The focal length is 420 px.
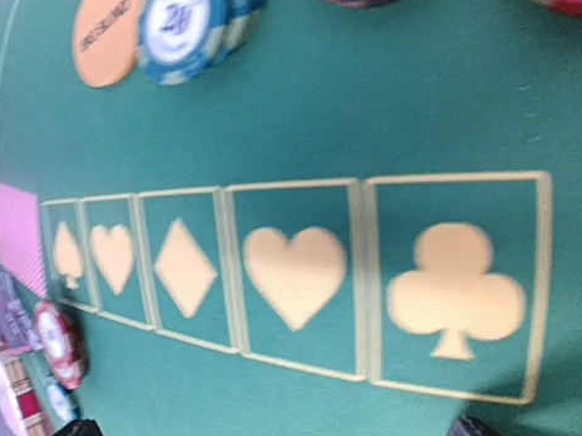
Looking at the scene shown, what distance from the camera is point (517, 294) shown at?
84 mm

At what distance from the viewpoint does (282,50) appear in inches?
4.21

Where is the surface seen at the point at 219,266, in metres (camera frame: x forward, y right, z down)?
(0.132, -0.023, 0.015)

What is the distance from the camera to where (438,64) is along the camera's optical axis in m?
0.086

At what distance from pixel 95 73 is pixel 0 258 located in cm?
19.9

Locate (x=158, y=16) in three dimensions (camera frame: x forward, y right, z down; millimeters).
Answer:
(116, -41, -63)

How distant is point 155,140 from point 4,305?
21.9 centimetres

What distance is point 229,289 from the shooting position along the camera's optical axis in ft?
0.430

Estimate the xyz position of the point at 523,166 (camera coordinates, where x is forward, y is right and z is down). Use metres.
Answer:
(0.080, 0.050, -0.011)

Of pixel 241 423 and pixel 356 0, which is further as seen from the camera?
pixel 241 423

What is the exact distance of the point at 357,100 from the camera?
98 millimetres

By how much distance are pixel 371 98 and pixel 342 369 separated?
0.073 m

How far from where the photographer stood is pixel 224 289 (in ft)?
0.434

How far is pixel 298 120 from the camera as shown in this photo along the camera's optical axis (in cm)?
10.8

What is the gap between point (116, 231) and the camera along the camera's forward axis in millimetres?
162

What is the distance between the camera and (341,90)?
0.100 meters

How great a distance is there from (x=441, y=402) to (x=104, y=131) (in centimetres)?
15.4

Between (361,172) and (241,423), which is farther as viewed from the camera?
(241,423)

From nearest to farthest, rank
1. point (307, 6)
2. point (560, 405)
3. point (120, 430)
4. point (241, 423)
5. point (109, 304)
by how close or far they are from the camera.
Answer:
point (560, 405)
point (307, 6)
point (241, 423)
point (109, 304)
point (120, 430)

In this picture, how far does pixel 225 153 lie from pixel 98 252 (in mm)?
89

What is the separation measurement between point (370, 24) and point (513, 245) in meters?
0.061

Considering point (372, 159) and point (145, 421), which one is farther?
point (145, 421)

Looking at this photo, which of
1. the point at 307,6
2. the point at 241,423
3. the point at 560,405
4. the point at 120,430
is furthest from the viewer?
the point at 120,430
